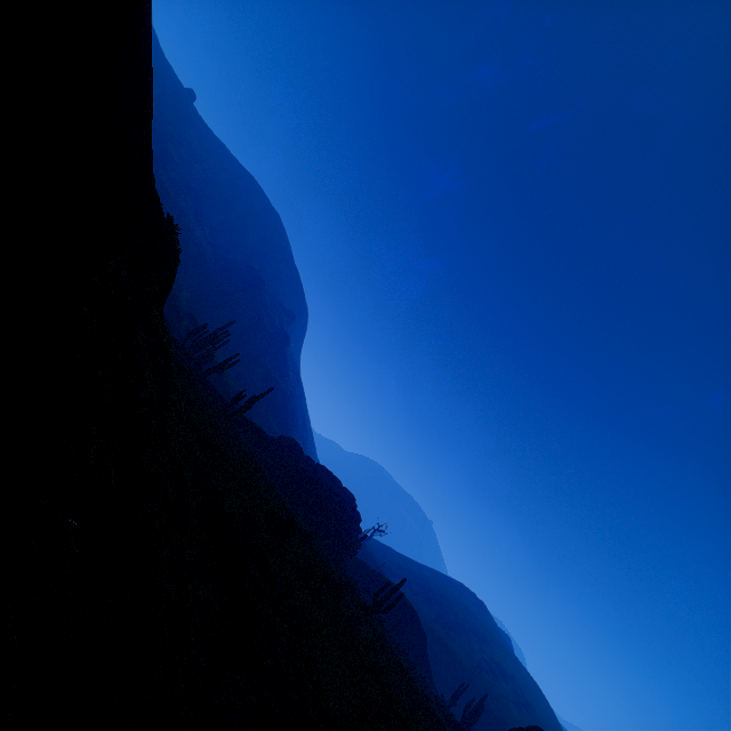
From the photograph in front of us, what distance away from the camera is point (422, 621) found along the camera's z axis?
61.0 meters

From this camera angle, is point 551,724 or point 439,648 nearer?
point 439,648

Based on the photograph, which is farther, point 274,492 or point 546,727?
point 546,727

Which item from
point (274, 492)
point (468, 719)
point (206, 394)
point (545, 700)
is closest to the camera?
point (274, 492)

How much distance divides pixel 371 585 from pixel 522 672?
55.6 meters

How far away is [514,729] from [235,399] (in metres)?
25.6

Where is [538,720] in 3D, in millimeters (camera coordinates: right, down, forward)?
(29161, 59765, 61594)

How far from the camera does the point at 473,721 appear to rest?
107ft

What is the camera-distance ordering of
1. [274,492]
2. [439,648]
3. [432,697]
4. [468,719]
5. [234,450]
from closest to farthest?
[234,450], [274,492], [432,697], [468,719], [439,648]

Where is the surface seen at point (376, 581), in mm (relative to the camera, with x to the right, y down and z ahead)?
(1244, 24816, 41906)

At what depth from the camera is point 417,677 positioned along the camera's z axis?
27.4m

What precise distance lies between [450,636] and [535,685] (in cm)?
2556

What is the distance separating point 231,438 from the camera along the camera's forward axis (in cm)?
1920

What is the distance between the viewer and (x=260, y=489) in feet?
47.2

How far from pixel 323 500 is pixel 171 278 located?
29.1 metres

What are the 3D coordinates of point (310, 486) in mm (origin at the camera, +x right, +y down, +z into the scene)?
(-5030, 10942, 33188)

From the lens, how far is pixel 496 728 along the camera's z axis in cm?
4953

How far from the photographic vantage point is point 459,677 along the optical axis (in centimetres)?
5588

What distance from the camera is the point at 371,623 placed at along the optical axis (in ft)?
65.3

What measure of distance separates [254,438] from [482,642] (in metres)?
66.9

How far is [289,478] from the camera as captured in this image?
33281 millimetres

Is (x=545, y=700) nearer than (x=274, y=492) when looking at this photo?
No

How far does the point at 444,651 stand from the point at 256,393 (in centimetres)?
5283
